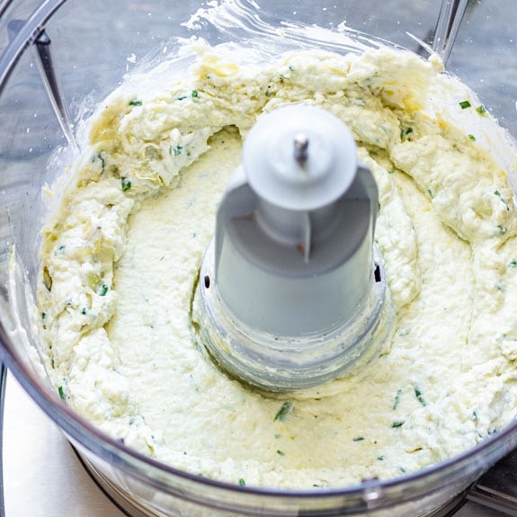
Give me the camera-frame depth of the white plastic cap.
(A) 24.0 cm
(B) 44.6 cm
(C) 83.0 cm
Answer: B
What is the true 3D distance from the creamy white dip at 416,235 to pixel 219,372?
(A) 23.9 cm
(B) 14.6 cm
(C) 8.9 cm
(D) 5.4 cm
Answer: C
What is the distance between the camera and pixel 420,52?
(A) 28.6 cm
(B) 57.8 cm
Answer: B
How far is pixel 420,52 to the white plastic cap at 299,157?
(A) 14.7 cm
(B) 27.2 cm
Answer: A
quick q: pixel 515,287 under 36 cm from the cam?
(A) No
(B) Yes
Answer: A
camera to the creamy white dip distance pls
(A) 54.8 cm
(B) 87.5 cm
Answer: A
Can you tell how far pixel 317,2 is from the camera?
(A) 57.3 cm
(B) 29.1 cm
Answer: A
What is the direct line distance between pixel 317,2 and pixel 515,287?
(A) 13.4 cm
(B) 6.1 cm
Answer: A
